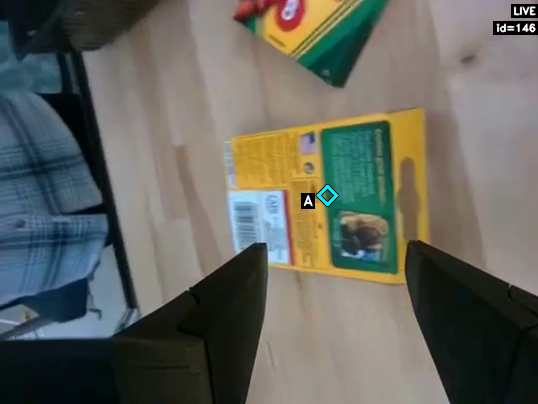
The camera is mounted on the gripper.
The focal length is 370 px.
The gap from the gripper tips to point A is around 61 mm.
